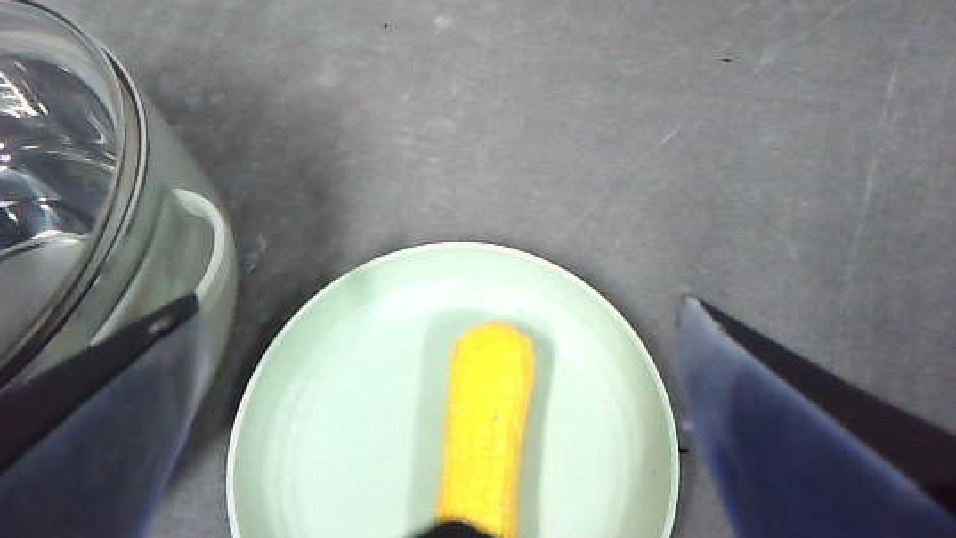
forward reach from the gripper tips to the plate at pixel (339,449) ... 19.2 cm
left or right from the fingertips to the plate ... Left
Gripper-view vertical move to the plate ... Down
